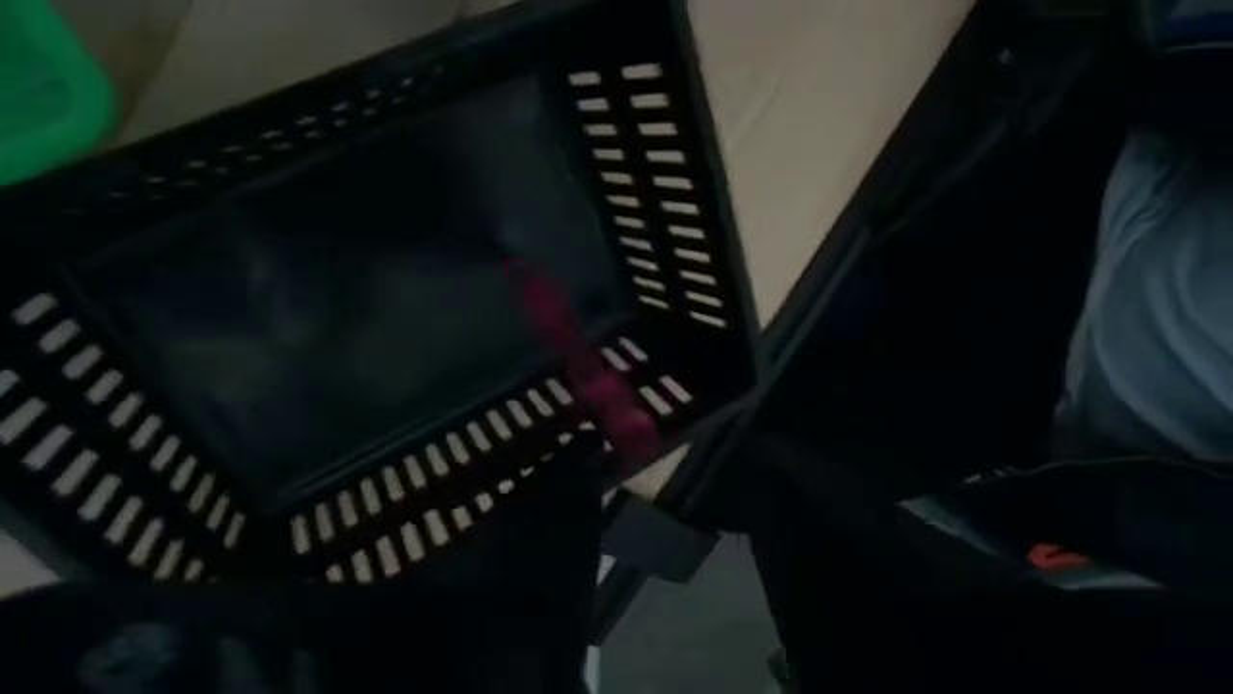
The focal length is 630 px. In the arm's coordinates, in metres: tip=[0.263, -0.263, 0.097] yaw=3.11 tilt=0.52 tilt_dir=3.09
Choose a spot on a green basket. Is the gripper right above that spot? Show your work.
Green basket: pixel (58, 99)
Where the gripper would land: (493, 314)
Error right in the picture: about -0.079 m
Error up in the picture: about 0.060 m
Picture right, in the arm's axes = (cos(yaw), sin(yaw)) = (cos(3.11), sin(3.11)) = (-1.000, 0.032)
Picture up, in the arm's axes = (-sin(yaw), cos(yaw)) = (-0.032, -1.000)
Move = error right * picture right + error up * picture up = -0.079 * (-1.000, 0.032) + 0.060 * (-0.032, -1.000) = (0.077, -0.063) m
New position = tip + move = (0.263, -0.263) + (0.077, -0.063) = (0.340, -0.326) m
Distance to move = sqrt(0.077^2 + (-0.063)^2) = 0.099 m
Lined up (within 0.02 m)? 0.099 >= 0.02, so no
